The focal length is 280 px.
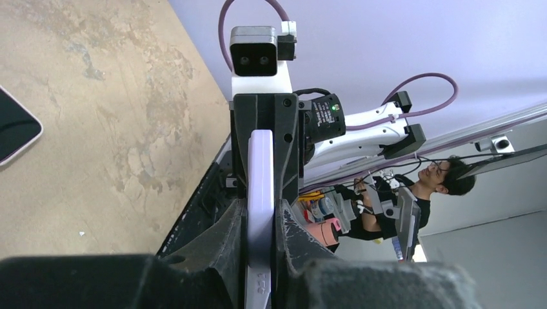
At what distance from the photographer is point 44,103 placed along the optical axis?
0.318m

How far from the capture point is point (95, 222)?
0.329 metres

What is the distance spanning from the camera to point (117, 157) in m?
0.386

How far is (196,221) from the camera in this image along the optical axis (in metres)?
0.490

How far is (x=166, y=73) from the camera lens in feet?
1.827

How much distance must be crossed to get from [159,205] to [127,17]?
353 millimetres

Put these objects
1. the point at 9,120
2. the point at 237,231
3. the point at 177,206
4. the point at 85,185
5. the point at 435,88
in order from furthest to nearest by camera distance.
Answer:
the point at 435,88, the point at 177,206, the point at 85,185, the point at 9,120, the point at 237,231

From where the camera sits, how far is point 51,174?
0.302m

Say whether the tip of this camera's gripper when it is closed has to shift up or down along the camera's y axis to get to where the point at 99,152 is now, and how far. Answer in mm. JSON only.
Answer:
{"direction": "up", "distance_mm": 31}

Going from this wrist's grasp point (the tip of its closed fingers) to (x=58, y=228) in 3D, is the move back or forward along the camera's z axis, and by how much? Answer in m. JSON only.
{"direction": "forward", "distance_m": 0.143}

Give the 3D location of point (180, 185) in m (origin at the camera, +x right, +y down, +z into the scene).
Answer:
(-0.171, 0.050, 0.489)

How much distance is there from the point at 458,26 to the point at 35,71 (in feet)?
2.603

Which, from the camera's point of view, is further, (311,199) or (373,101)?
(311,199)

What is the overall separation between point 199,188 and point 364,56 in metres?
0.510

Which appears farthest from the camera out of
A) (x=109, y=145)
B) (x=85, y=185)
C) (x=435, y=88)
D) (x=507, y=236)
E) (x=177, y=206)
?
(x=507, y=236)

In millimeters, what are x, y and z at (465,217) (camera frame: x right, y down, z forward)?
(2102, 680, 3073)

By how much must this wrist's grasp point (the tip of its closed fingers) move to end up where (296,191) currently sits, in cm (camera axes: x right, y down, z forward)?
(2.6, 0.8, 12.2)

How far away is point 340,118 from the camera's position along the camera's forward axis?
0.338 meters

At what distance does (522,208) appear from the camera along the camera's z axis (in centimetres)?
292.1

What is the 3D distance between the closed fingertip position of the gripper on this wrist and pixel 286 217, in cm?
3.8

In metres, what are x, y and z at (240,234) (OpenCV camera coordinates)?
(-0.012, 0.026, 0.092)

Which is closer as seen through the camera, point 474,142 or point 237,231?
point 237,231

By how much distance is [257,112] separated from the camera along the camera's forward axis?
254 millimetres

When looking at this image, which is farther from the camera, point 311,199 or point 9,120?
point 311,199

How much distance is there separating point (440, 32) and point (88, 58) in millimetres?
715

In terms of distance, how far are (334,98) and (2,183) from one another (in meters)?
0.355
